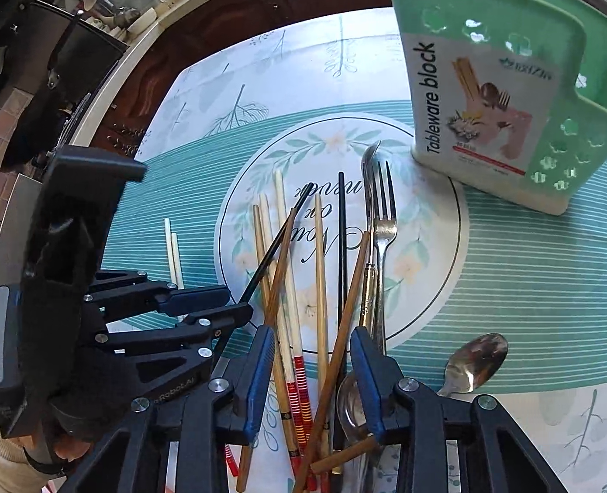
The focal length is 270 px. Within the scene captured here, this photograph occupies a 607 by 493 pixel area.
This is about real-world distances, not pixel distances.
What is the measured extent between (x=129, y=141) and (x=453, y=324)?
654 mm

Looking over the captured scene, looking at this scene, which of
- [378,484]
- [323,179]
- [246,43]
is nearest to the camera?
[378,484]

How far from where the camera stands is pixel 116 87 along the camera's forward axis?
0.406 m

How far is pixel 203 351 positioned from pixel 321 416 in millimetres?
84

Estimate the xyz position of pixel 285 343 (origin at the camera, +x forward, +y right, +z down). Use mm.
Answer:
(167, -12, 63)

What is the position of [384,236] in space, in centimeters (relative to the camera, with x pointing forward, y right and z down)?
(16.3, 5.1, -0.6)

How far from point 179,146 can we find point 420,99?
289mm

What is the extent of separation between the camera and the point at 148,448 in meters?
0.045

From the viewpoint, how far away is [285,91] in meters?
0.250

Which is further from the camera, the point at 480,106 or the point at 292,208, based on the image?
the point at 292,208

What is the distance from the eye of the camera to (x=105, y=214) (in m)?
0.060

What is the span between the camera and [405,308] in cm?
14.9

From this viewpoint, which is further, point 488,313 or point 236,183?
point 236,183

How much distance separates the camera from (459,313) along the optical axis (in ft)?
0.443

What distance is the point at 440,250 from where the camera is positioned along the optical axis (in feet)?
0.493

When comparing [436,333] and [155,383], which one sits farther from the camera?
[436,333]

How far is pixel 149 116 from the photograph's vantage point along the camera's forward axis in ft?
1.727

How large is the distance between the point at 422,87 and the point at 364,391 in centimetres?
13.1

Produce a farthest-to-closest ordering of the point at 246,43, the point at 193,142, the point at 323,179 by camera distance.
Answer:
the point at 246,43, the point at 193,142, the point at 323,179

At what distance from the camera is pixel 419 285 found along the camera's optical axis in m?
0.150

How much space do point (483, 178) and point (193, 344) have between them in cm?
18.8

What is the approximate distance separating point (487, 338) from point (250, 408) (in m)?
0.127

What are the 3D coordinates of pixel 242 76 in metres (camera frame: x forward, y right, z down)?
(0.298, -0.082, -0.228)
